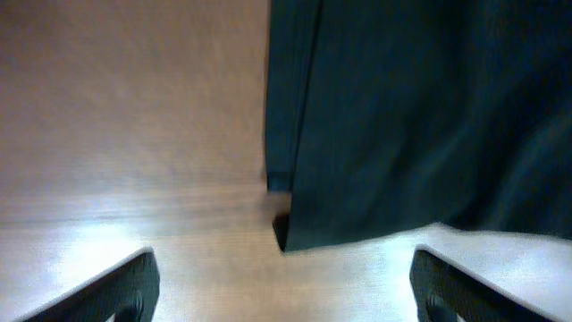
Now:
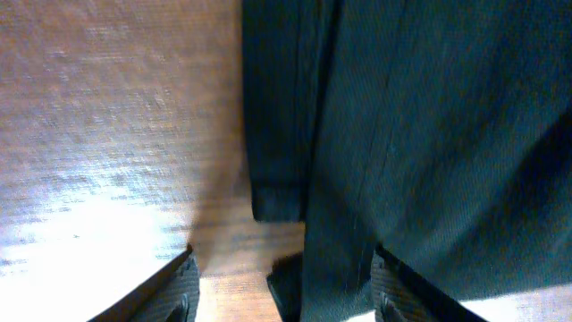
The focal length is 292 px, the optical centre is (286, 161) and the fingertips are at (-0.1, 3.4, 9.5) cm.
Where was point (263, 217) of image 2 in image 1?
[272, 189]
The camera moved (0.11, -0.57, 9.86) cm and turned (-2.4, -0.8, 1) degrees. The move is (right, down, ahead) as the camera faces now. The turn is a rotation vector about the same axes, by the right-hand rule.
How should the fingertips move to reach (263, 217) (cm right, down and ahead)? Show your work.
In image 1: (272, 189)
Lens distortion: small
With the camera's turn undone = (272, 189) rotated by (2.4, 0.8, -1) degrees = (277, 177)
Parallax in y = 177 - 217 = -40 px
Pixels from centre = 177 - 161 = 16 px
Depth = (focal length × move down - pixels from centre × move ahead) / parallax = (292 × (-0.57) - 16 × 9.86) / (-40) = (-166.44 - 157.76) / (-40) = -324.2 / (-40) = 8.1 cm
Right of the camera = (x - centre x) × depth / focal length = (263 - 286) × 8.1 / 292 = -0.6 cm
Down from the camera = (y - centre y) × depth / focal length = (217 - 161) × 8.1 / 292 = 1.6 cm
Offset = (right, down, depth) - fingertips = (-0.6, 1.6, 8.1) - (-0.1, 3.4, 9.5) = (-0.5, -1.8, -1.4) cm
Between the fingers? no
